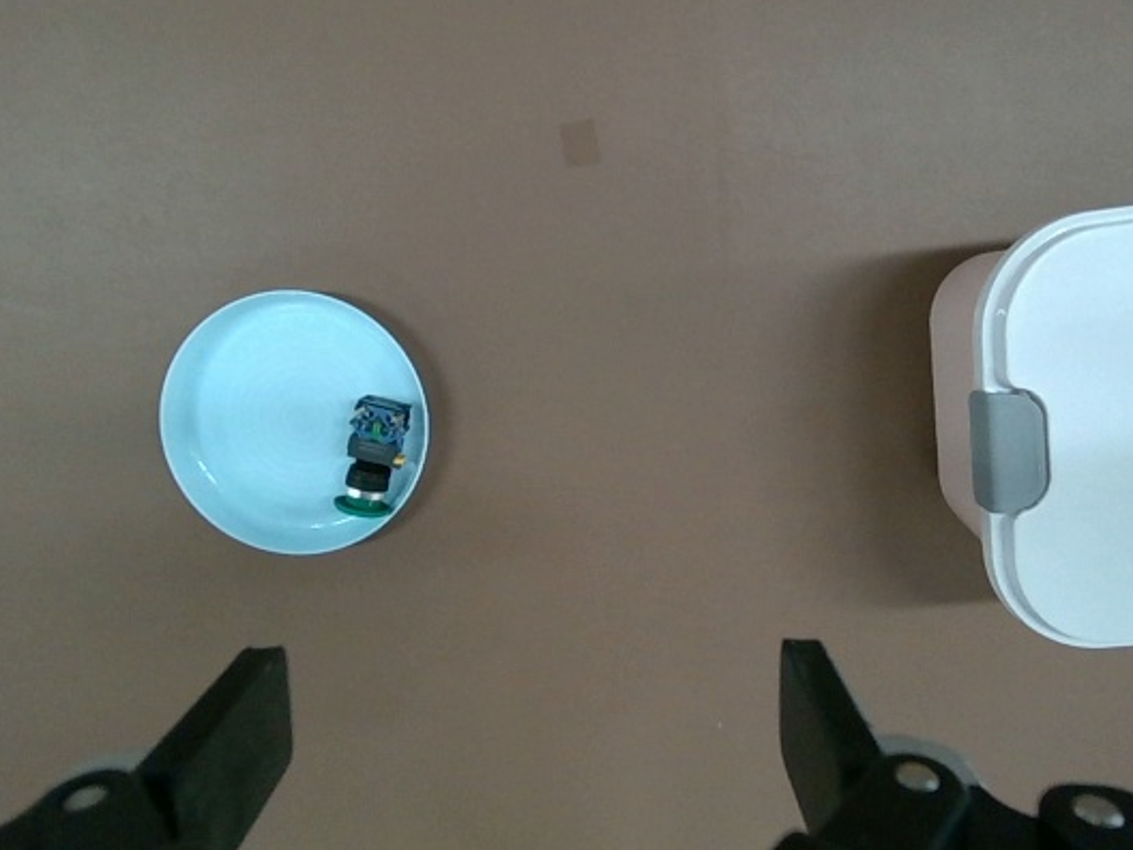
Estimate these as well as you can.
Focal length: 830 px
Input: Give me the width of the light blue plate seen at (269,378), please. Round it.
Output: about 18 centimetres
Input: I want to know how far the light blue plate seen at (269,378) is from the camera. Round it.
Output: about 58 centimetres
